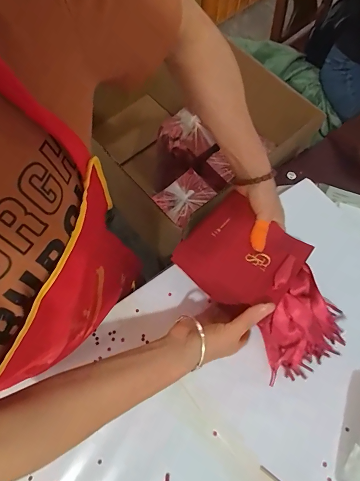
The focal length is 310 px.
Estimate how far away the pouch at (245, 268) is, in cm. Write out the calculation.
Edges: (195, 227), (285, 293)
True size ~ 15.3 cm
Size in the image = sqrt((285 - 195)**2 + (293 - 227)**2) = 112 px
Distance from the camera = focal length * true size / size in the image = 310 * 15.3 / 112 = 42.3 cm
